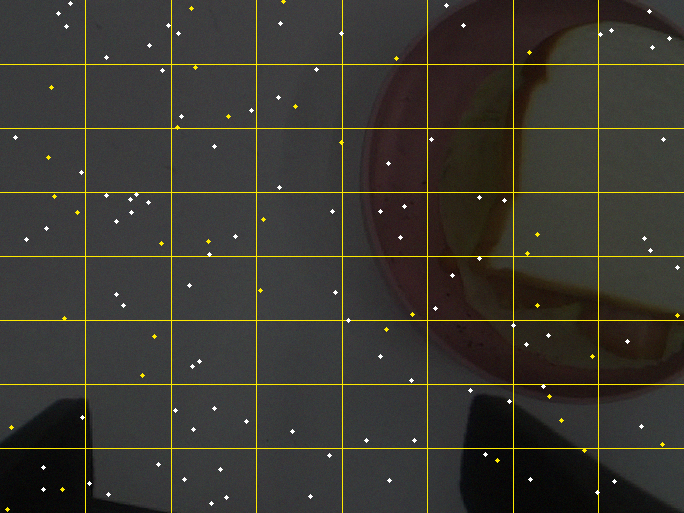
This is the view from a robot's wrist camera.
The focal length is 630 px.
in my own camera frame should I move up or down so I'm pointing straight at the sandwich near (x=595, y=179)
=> Up.
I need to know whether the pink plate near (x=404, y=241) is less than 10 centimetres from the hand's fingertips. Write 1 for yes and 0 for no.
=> 0
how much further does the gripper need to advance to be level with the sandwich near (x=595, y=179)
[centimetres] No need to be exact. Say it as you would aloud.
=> Eighteen centimetres.
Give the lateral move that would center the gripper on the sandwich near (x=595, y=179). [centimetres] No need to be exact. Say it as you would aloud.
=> Right by fifteen centimetres.
